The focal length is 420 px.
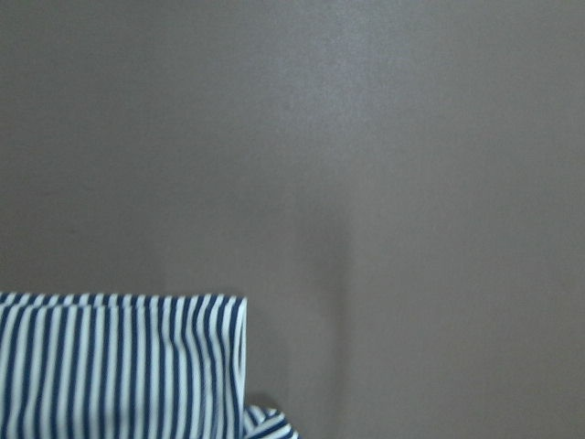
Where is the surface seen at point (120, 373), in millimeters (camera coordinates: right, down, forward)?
(-78, 70, 190)

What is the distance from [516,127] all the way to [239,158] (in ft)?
0.53

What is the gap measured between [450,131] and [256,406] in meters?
0.18

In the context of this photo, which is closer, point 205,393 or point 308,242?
point 205,393

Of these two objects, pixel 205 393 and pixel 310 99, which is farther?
pixel 310 99

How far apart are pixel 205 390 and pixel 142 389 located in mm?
28

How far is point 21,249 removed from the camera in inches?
7.86

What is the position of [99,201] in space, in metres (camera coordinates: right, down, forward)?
(-0.095, -0.008, 0.206)

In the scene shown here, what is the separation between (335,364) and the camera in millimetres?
218

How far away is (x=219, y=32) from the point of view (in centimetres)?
22.1

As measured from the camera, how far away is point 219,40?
0.22 metres

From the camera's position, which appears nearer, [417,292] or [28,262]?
[28,262]

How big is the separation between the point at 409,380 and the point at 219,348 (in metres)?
0.10

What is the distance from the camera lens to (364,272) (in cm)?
22.4

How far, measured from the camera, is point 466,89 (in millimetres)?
240

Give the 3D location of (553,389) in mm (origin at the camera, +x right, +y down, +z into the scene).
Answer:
(145, 95, 235)

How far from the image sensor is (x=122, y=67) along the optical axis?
0.21m

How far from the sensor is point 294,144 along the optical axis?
0.732ft

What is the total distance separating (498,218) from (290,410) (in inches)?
6.05

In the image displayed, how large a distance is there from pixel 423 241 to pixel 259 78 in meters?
0.12

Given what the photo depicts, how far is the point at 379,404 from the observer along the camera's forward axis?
0.22 metres
